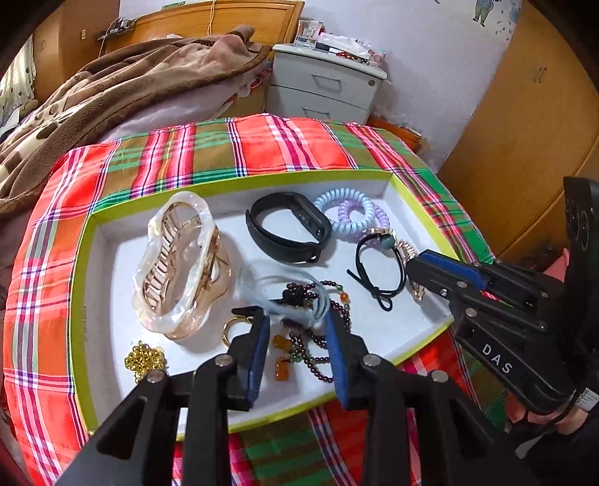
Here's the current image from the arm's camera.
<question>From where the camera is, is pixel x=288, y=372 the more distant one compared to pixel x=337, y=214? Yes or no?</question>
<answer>no</answer>
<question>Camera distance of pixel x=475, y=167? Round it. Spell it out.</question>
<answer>eighty-two centimetres</answer>
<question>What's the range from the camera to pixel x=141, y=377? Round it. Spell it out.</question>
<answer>ten centimetres</answer>
